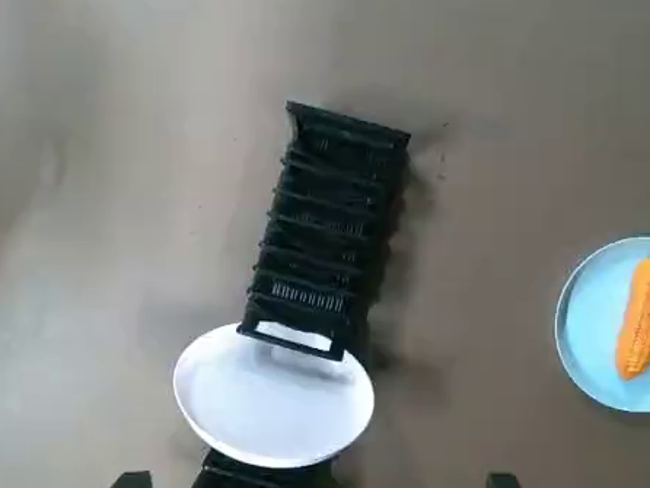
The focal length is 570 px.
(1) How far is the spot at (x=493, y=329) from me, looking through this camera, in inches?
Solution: 23.4 in.
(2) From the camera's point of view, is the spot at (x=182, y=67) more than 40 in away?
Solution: No.
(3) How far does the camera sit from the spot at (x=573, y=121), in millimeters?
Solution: 591 mm.
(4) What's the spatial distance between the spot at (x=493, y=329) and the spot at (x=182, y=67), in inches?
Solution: 17.1 in.
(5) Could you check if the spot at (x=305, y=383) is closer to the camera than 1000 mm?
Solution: Yes.
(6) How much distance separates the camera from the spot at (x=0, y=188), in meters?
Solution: 0.632 m.
